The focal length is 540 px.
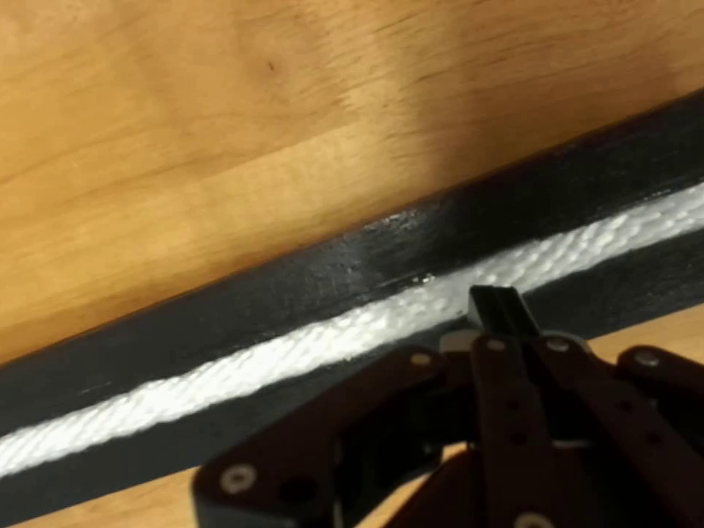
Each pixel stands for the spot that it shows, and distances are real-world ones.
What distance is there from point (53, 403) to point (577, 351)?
210 mm

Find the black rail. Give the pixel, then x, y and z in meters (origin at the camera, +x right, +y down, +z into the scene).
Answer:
(369,264), at (0.006, 0.000, 0.191)

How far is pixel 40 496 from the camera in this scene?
9.77 inches

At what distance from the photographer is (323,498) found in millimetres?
86

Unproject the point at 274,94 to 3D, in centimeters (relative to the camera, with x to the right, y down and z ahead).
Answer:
(-3.3, -7.2, 23.4)

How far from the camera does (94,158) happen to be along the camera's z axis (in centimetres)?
25.8

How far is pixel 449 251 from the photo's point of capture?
185mm

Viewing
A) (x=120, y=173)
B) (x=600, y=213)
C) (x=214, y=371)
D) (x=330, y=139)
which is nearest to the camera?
(x=600, y=213)

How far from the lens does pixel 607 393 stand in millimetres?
97

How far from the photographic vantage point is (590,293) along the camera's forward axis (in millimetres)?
180

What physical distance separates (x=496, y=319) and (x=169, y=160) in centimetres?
17.5

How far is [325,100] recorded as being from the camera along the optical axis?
23.1 centimetres

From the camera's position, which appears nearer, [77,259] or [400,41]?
[400,41]

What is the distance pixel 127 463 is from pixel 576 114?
0.774ft

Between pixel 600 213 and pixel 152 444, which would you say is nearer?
pixel 600 213

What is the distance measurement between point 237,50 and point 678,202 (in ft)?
0.592

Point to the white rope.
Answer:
(340,336)

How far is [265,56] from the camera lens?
0.230 meters

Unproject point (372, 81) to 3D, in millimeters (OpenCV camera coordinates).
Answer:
(9, -76, 225)
